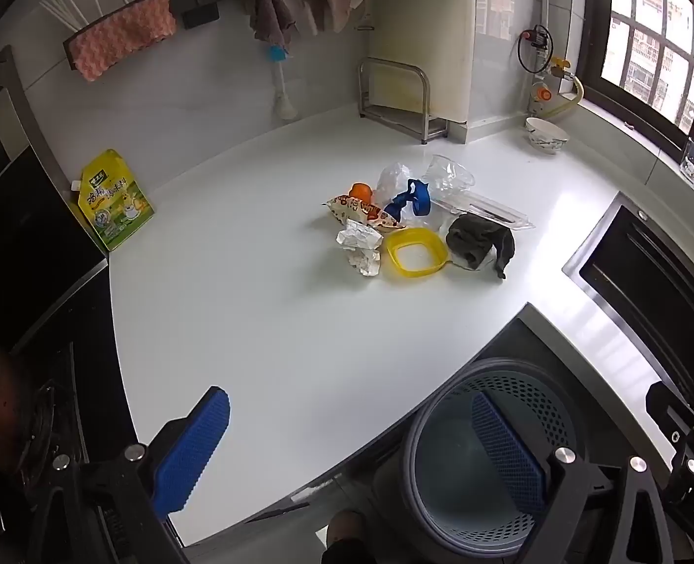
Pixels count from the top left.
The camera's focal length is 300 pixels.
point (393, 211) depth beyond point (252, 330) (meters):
0.054
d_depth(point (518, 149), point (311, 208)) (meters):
0.111
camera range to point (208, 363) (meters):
0.309
